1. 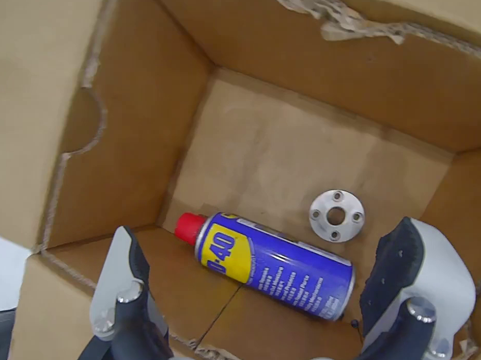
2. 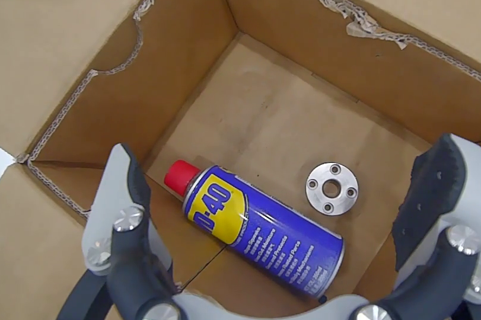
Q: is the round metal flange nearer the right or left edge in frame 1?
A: Right.
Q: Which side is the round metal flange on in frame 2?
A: Right.
